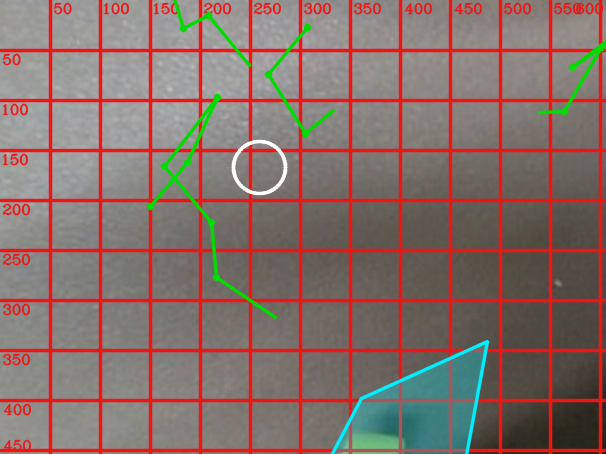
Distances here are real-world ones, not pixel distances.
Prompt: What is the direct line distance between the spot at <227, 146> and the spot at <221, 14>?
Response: 2.2 centimeters

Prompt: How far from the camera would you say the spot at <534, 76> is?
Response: 14.6 centimeters

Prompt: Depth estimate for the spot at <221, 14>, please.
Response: 14.6 centimeters

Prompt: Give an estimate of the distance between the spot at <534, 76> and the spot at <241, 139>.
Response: 5.2 centimeters

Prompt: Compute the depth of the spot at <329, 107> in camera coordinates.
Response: 14.7 centimeters

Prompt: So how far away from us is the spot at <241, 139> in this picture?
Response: 14.7 centimeters

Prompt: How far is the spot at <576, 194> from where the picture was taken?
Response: 14.7 centimeters

